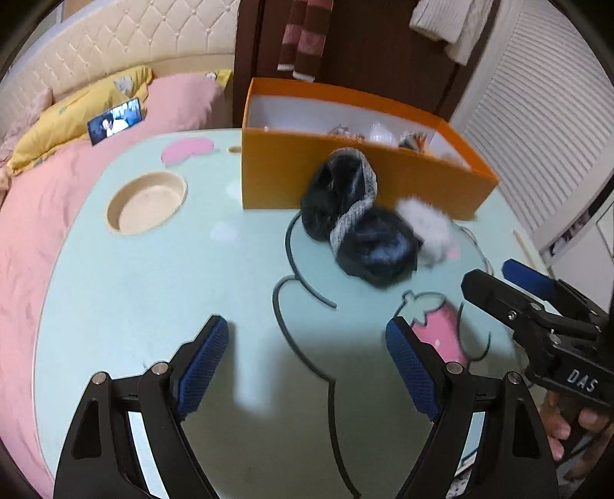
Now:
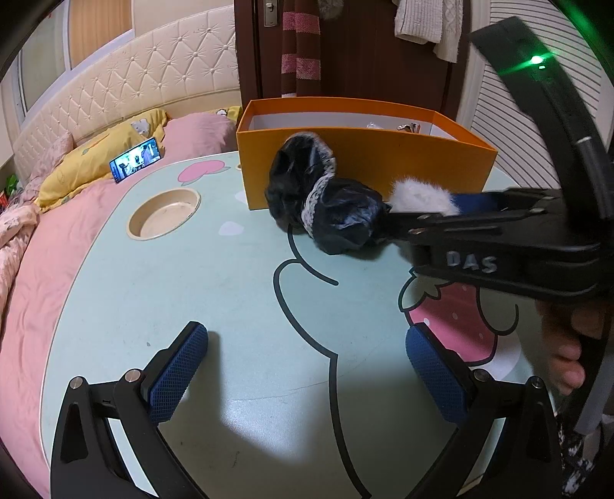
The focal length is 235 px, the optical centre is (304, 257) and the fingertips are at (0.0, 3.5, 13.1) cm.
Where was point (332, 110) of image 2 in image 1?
[341, 103]
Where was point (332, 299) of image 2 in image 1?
[330, 323]
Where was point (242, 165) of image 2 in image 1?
[243, 163]
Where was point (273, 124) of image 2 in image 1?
[273, 110]
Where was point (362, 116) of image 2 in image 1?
[369, 112]
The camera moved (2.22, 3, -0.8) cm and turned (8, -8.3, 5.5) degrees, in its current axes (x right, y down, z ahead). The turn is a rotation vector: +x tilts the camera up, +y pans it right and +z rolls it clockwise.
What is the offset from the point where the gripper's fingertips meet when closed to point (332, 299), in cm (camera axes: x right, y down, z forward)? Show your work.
Same point in image 1: (330, 323)
Lens distortion: small
With the camera's turn undone = (330, 323) rotated by (-8, 8.3, -5.5) degrees = (376, 358)
Shift in y = 358 - 299 = 59 px
Pixels from centre = 358 - 257 = 101 px
Depth = (focal length * move down - pixels from centre * move ahead) / shift = (235 * 3 - 101 * (-0.8)) / 59 = (705 - (-80.8)) / 59 = 785.8 / 59 = 13.3 cm
Right of the camera = (x - centre x) * depth / focal length = (332 - 304) * 13.3 / 235 = 1.6 cm
Down from the camera = (y - centre y) * depth / focal length = (299 - 257) * 13.3 / 235 = 2.4 cm
Offset = (right, down, depth) - fingertips = (1.6, 2.4, 13.3) - (0.0, 3.5, 13.1) = (1.6, -1.1, 0.2) cm
Between the fingers? maybe
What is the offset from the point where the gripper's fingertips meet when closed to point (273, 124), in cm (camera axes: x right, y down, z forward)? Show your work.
Same point in image 1: (273, 110)
Lens distortion: too large to triangulate
Depth by eye ≈ 24.1 cm
Right of the camera ≈ -3.6 cm
Down from the camera ≈ -15.4 cm
Offset = (right, down, depth) - fingertips = (-3.6, -15.4, 24.1) - (0.0, 3.5, 13.1) = (-3.6, -18.9, 11.0) cm
Between the fingers? no
